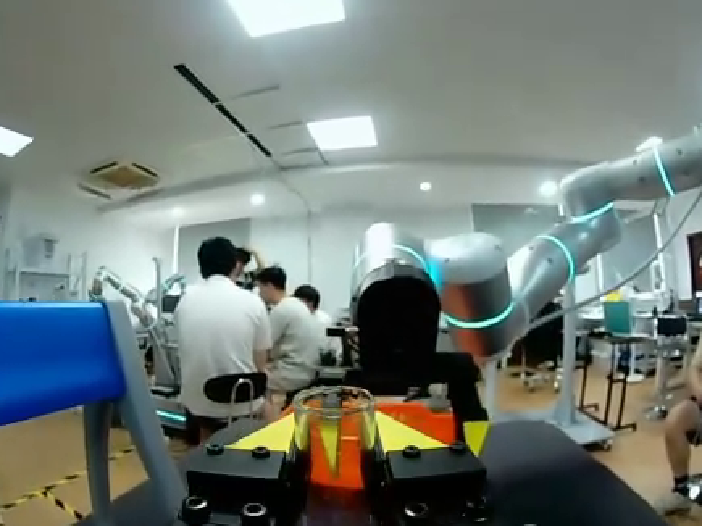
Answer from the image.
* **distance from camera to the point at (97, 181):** 3.35 meters
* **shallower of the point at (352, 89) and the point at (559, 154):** The point at (352, 89)
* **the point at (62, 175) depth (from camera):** 2.94 meters
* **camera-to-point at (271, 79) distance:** 2.23 meters
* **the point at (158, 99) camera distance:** 2.18 meters
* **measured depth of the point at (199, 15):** 1.44 meters
